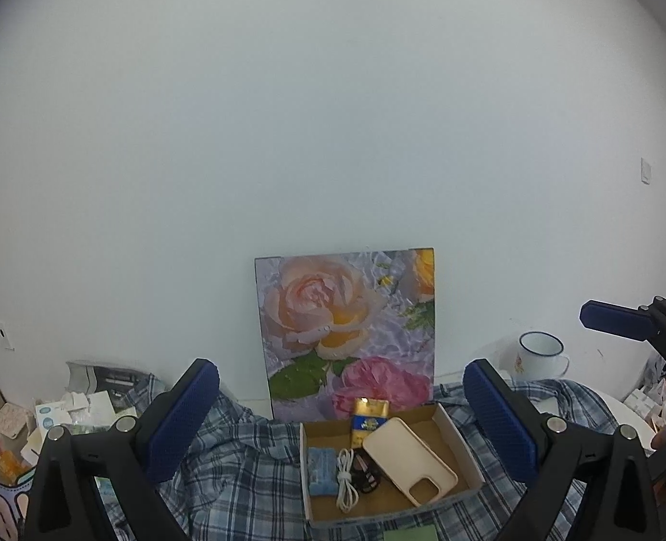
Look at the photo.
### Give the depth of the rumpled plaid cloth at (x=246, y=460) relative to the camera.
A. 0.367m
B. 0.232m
A. 0.367m

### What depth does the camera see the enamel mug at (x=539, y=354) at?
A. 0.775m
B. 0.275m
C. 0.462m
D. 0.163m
C. 0.462m

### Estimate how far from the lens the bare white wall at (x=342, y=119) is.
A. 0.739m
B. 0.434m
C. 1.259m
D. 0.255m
B. 0.434m

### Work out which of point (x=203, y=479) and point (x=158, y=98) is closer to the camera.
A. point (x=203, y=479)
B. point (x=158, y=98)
A. point (x=203, y=479)

